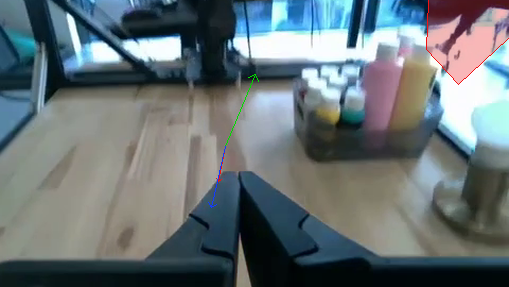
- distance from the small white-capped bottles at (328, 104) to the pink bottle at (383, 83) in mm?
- around 81 mm
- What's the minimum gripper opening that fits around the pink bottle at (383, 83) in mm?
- around 46 mm
